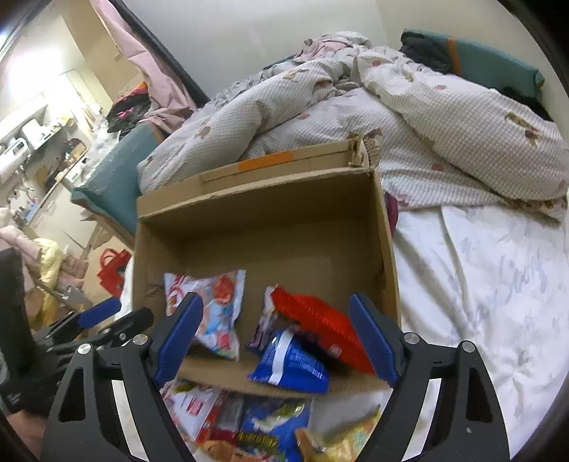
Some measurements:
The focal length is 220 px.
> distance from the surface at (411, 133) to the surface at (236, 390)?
46.0 centimeters
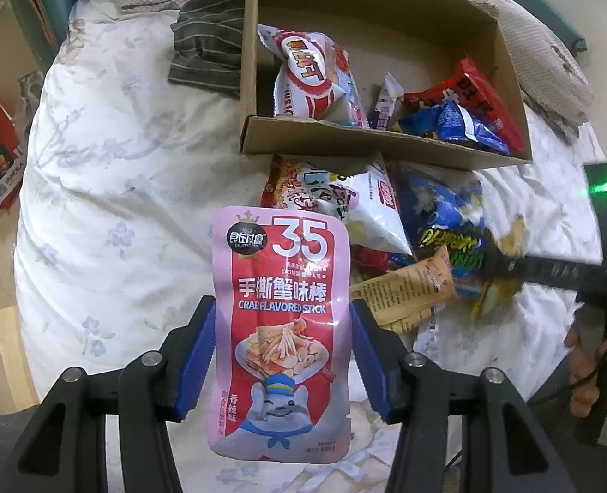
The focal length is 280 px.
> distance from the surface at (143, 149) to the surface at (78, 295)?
13.7 centimeters
